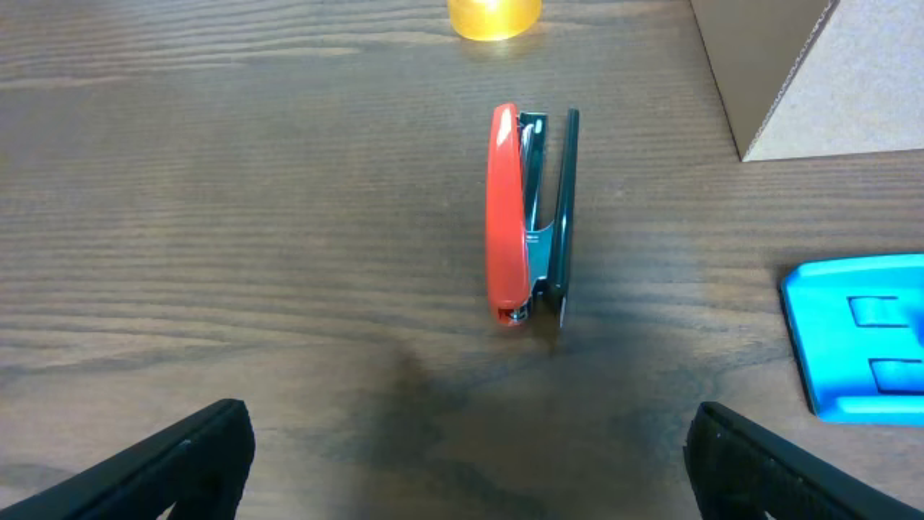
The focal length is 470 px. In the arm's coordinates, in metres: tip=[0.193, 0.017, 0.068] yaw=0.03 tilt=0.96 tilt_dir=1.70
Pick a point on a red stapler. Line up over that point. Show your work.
Red stapler: at (521, 217)
Spot straight below the gripper: (492, 464)
Offset right in the image ≈ 0.015 m
Offset up in the image ≈ 0.084 m
Image right, in the arm's axes = (cos(yaw), sin(yaw)) = (cos(0.03), sin(0.03)) = (1.000, 0.030)
Image up, in the arm's axes = (-sin(yaw), cos(yaw)) = (-0.030, 1.000)
Move = offset right * image right + offset up * image up = 0.015 * (1.000, 0.030) + 0.084 * (-0.030, 1.000) = (0.012, 0.084) m
Target = tip + move = (0.193, 0.017) + (0.012, 0.084) = (0.205, 0.101) m
Distance to move = sqrt(0.012^2 + 0.084^2) = 0.085 m
Lined up before the move (within 0.02 m)? 0.085 >= 0.02, so no
